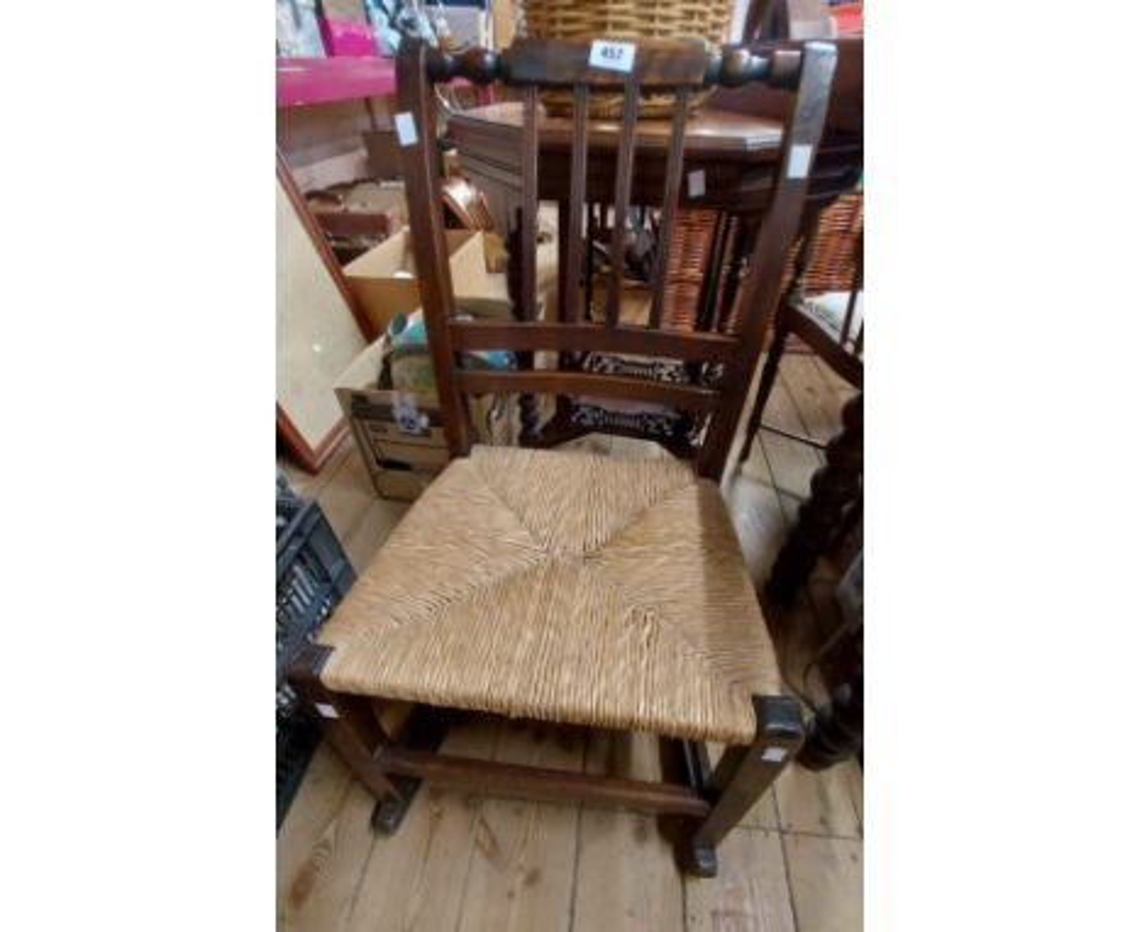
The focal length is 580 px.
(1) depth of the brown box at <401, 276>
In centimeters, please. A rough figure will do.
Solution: The depth is 109 cm.
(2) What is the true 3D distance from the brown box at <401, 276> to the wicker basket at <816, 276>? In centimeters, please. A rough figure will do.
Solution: Somewhere around 89 cm.
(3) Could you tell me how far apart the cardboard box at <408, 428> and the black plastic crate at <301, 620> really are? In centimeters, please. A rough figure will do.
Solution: Just about 33 cm.
